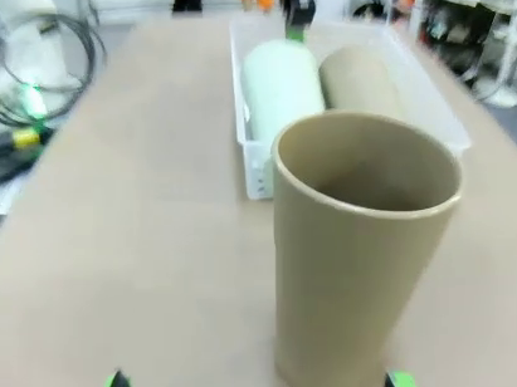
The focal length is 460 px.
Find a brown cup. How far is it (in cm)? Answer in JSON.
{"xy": [367, 187], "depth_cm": 24.3}
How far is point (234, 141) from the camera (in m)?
0.506
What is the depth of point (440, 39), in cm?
254.6
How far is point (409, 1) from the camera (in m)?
2.744
